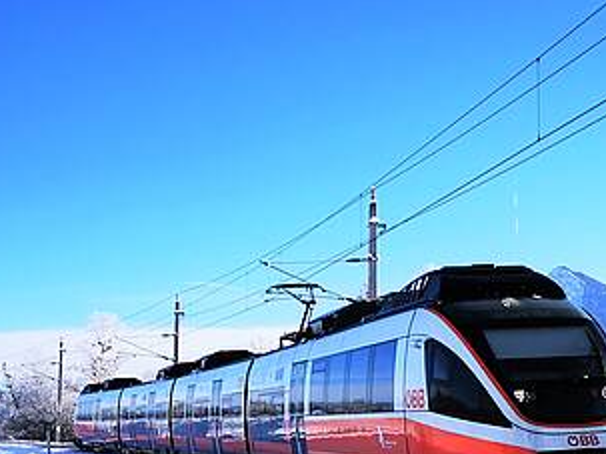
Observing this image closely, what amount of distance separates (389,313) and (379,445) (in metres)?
1.94

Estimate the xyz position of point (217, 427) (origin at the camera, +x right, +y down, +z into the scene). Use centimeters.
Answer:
(-229, 542, 2228)

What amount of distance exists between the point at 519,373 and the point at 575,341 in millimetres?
1025

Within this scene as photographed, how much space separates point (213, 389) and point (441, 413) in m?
13.8

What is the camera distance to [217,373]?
2296cm

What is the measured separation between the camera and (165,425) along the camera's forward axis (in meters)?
28.8

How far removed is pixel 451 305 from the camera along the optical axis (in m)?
10.5

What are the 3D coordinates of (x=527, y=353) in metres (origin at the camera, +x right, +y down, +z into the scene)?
(2.64, 1.50, 9.66)

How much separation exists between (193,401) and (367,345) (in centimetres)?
1378

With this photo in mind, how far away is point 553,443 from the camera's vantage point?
29.2 feet

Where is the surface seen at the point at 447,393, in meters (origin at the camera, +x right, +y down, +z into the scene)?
(1.76, 2.05, 10.04)

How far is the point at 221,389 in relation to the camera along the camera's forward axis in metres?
22.2

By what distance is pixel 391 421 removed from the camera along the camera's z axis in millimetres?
11390

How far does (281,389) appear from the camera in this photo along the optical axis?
1681 cm

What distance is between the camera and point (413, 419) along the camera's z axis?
423 inches

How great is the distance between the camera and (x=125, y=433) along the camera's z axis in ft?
114

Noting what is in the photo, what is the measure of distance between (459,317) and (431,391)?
1.02 m

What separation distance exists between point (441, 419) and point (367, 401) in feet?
7.65
